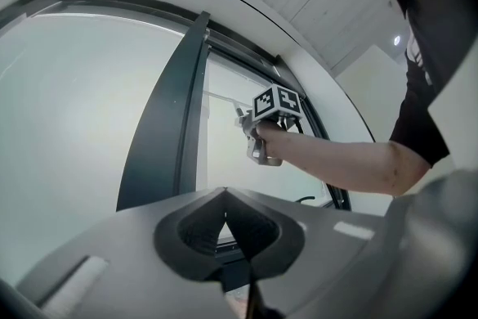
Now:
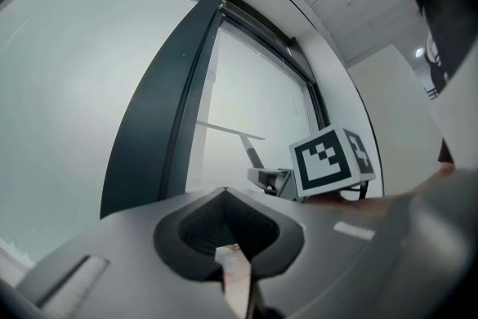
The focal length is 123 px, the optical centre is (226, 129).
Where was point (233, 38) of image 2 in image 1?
[221, 67]
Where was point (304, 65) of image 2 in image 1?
[292, 81]
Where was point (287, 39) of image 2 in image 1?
[272, 58]
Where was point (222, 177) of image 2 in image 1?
hidden
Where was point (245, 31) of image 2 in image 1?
[232, 58]
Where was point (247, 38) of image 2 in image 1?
[234, 65]
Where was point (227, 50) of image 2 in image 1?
[216, 80]
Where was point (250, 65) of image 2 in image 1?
[241, 92]
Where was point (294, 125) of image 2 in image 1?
hidden
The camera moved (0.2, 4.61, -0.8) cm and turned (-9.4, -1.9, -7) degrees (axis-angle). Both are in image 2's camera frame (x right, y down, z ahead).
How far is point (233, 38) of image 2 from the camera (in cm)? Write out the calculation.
Same point in image 1: (221, 67)
Lens distortion: too large to triangulate
Depth by eye ≈ 57.4 cm
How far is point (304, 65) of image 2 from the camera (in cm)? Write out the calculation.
Same point in image 1: (292, 81)
Lens distortion: too large to triangulate
Depth by eye ≈ 92.0 cm
